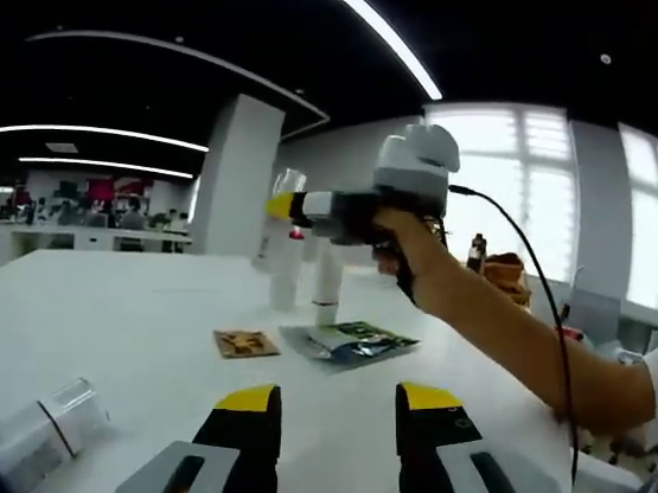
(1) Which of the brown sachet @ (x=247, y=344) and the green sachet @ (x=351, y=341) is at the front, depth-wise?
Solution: The brown sachet.
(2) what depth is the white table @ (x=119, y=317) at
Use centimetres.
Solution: 23 cm.
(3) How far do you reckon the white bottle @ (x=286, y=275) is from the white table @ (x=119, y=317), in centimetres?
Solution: 27 cm.
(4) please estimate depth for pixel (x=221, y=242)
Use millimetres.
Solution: 2701 mm.
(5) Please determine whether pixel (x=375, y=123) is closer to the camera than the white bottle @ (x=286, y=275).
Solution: No.
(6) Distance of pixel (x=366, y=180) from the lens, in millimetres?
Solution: 2945 mm.
